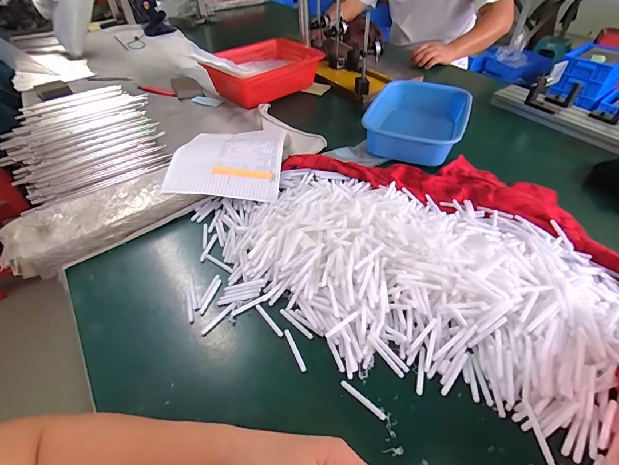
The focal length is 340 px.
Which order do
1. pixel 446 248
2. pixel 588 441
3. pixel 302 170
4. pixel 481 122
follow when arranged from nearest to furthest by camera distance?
1. pixel 588 441
2. pixel 446 248
3. pixel 302 170
4. pixel 481 122

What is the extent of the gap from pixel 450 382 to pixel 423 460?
0.297 ft

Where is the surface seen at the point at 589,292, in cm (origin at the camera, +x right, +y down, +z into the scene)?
(36.7, 7.8, 44.5)

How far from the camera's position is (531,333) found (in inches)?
15.91

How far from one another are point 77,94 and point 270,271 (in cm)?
81.3

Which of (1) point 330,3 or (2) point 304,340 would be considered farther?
(1) point 330,3

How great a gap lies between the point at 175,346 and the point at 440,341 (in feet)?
1.098

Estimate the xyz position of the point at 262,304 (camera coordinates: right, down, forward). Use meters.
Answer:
(-0.065, 0.101, 0.472)

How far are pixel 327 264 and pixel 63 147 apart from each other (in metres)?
0.530

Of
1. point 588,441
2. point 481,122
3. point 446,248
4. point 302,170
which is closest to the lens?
point 588,441

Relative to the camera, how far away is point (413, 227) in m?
0.509

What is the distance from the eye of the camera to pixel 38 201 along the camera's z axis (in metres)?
0.584

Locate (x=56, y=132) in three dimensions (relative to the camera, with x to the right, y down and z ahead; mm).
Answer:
(-466, -184, 627)

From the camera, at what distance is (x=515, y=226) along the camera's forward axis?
0.561m

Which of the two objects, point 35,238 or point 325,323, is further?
point 35,238

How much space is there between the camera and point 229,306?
1.536 ft

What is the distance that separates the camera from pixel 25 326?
1.356 m

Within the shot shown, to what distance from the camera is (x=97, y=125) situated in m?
0.661

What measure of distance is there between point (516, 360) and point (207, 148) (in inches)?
24.48

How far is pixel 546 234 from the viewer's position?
21.44 inches

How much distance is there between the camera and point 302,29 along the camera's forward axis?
1055 millimetres

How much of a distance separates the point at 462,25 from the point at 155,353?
1486mm
